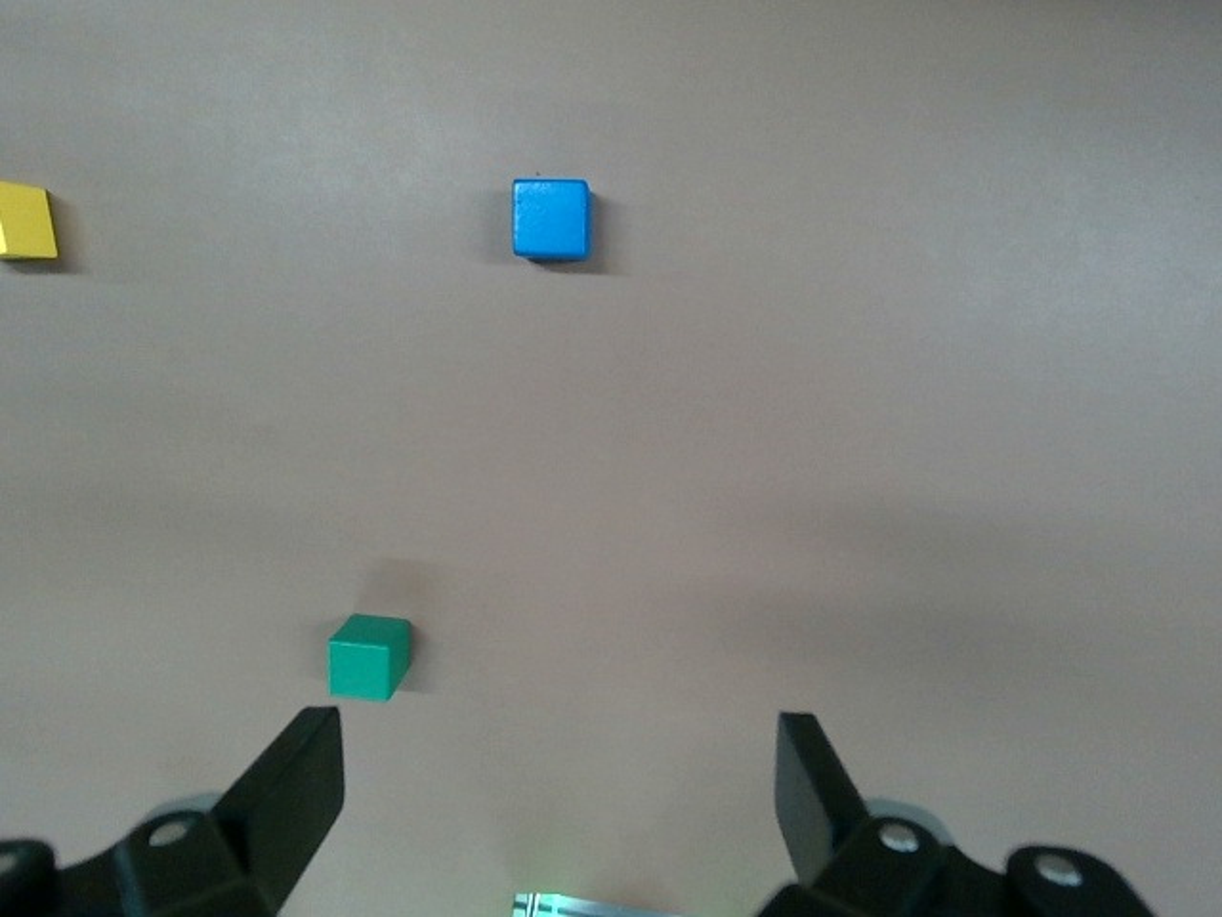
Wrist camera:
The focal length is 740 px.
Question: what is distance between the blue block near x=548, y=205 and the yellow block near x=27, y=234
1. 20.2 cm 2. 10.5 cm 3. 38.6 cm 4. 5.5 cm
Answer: 3

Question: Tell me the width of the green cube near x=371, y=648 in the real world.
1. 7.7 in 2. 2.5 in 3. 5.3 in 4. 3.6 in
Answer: 2

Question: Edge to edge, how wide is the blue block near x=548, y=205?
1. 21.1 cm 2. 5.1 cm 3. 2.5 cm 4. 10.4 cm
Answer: 2

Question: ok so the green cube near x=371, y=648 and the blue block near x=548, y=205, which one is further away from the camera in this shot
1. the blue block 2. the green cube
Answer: 2

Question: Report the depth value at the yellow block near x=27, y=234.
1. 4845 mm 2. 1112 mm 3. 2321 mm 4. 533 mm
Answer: 4

